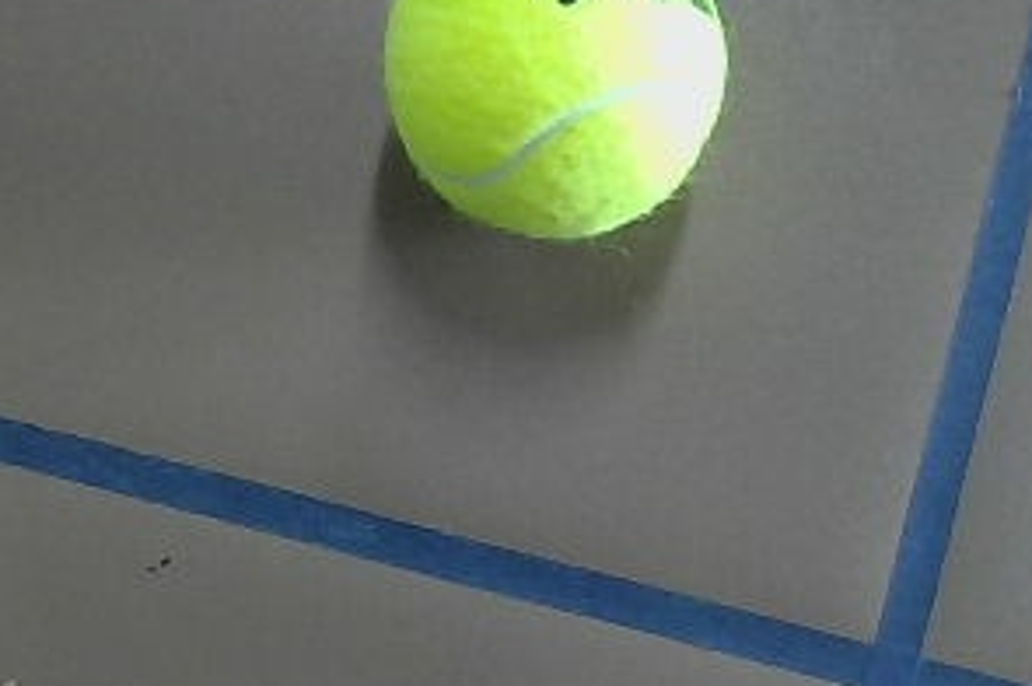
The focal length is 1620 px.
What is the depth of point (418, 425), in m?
0.355
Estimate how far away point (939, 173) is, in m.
0.357
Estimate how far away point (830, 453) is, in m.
0.353
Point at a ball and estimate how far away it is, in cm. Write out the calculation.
Pixel: (550, 29)
Edges: (386, 61), (725, 61)
Span in pixels = 725 - 386 = 339 px
True span ≈ 6.5 cm
Distance from the camera = focal length * true span / span in pixels = 1620 * 6.5 / 339 = 31.1 cm
